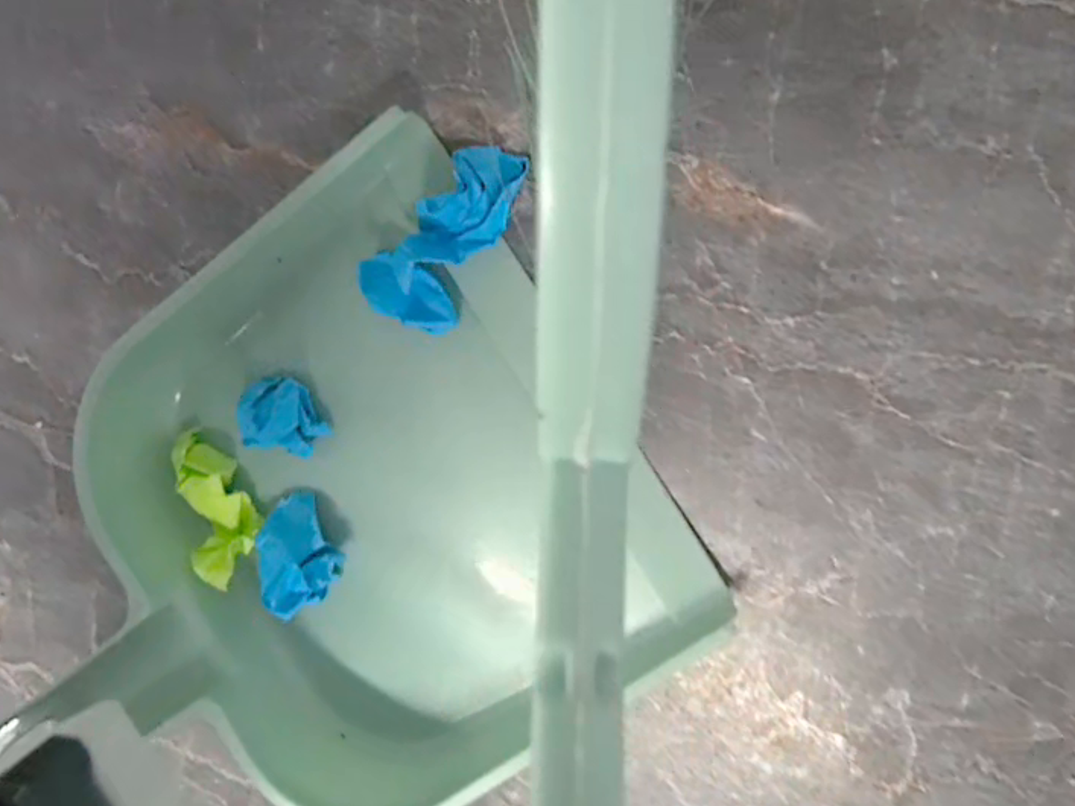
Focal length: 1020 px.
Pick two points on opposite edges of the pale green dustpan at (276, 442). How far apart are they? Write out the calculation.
Actual span ≈ 14.2 cm
Edges: (237, 754), (309, 179)
Apparent span = √((309 - 237)² + (754 - 179)²) = 579 px
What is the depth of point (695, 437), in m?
0.25
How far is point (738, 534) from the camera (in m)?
0.25
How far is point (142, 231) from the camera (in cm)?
28.1
